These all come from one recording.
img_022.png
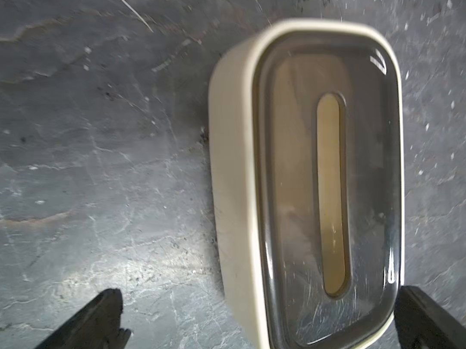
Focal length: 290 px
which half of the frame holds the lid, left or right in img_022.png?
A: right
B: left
A
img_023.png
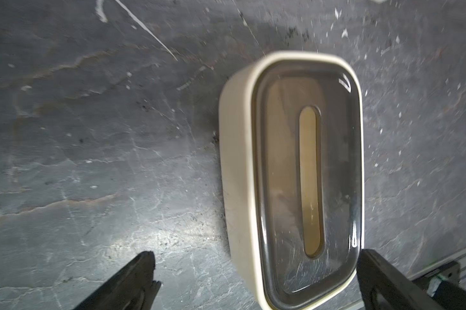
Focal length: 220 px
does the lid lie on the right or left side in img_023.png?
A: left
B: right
B
